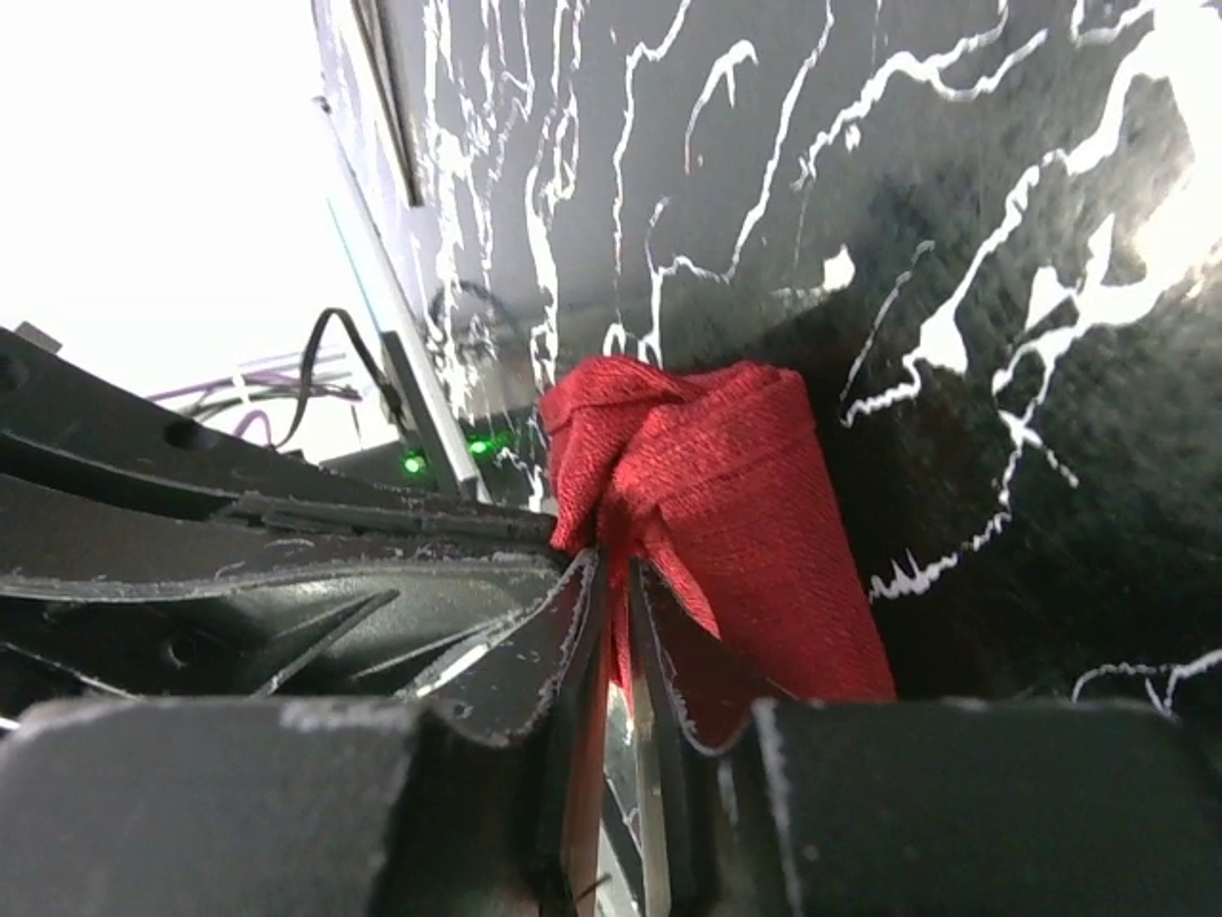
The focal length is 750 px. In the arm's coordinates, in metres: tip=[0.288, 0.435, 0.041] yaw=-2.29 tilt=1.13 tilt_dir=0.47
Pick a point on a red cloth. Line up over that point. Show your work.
Red cloth: at (690, 472)
Going straight down, the gripper lands at: (730, 525)
Error right in the image ≈ 0.020 m (as if seen from straight overhead; perspective puts the point's pixel left of the landing spot)
Error up in the image ≈ 0.030 m
Image right, in the arm's axes = (cos(yaw), sin(yaw)) = (cos(-2.29), sin(-2.29)) = (-0.659, -0.752)
Image up, in the arm's axes = (-sin(yaw), cos(yaw)) = (0.752, -0.659)
Move = error right * image right + error up * image up = 0.020 * (-0.659, -0.752) + 0.030 * (0.752, -0.659) = (0.009, -0.035) m
Target = tip + move = (0.288, 0.435) + (0.009, -0.035) = (0.297, 0.400) m
Length of the move = sqrt(0.009^2 + (-0.035)^2) = 0.036 m
Lined up already (within 0.02 m)? 0.036 >= 0.02, so no
